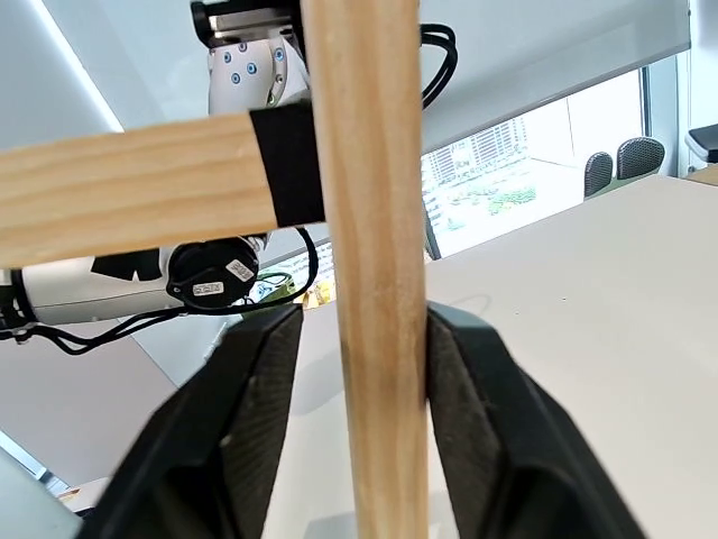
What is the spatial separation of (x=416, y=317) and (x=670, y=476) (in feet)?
0.880

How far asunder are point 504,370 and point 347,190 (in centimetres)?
5.1

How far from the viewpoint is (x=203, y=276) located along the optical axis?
0.261 meters

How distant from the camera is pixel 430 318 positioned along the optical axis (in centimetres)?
8.7

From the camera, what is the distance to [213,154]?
0.308ft

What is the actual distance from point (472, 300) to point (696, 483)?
29.1 cm

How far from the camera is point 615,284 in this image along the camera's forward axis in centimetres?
39.7

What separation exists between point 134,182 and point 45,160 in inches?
0.95

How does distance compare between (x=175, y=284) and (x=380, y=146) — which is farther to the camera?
(x=175, y=284)

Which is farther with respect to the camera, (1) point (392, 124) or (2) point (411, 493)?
(2) point (411, 493)

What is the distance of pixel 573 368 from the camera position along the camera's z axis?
324 millimetres

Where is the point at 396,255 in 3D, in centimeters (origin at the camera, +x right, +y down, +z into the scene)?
(0.9, -0.8, 8.1)

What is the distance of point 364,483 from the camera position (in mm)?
100

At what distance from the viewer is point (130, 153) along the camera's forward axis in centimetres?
9.2

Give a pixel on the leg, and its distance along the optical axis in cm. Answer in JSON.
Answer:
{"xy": [376, 225], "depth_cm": 8.0}

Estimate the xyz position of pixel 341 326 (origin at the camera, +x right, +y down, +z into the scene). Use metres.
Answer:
(-0.004, 0.010, 0.089)

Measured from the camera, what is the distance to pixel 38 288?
0.264 meters

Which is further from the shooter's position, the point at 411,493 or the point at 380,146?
the point at 411,493
